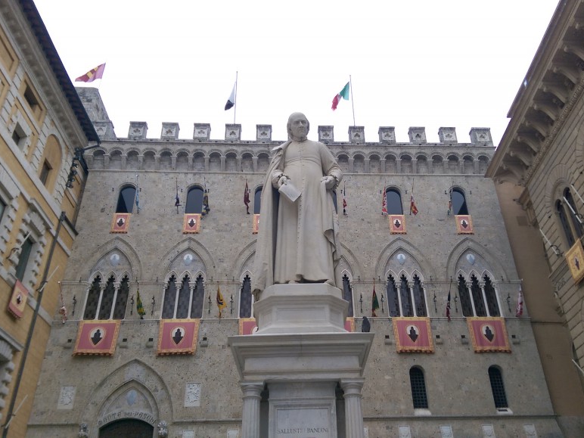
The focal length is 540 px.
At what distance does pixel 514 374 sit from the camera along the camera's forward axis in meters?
19.2

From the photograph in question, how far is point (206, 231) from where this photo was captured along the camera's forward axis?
73.3 feet

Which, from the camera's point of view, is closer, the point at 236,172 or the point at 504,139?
the point at 504,139

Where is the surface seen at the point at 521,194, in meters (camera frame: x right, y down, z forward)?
(9.89, -1.04, 22.93)

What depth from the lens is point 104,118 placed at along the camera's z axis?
27992mm

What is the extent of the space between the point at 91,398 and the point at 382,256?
38.7 ft

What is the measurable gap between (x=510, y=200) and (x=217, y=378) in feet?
47.9

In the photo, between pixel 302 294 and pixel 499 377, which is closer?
pixel 302 294

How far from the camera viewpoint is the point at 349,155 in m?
24.2

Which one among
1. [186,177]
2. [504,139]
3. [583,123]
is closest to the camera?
[583,123]

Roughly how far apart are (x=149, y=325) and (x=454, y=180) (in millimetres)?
14179

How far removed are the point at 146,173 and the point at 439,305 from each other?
1359 centimetres

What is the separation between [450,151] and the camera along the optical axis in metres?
24.3

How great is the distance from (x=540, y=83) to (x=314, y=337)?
46.2 feet

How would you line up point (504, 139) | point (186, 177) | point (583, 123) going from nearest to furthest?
point (583, 123)
point (504, 139)
point (186, 177)

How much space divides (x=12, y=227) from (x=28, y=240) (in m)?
1.53

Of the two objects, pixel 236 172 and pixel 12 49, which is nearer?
pixel 12 49

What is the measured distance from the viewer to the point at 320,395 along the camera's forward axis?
19.5ft

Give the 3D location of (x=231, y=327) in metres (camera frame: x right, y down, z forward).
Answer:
(-2.22, 4.00, 19.99)

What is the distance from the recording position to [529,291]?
21211mm

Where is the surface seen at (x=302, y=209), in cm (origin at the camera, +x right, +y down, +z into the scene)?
(16, -13, 753)

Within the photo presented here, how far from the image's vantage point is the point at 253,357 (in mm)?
6086

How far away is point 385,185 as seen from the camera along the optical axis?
77.6 ft
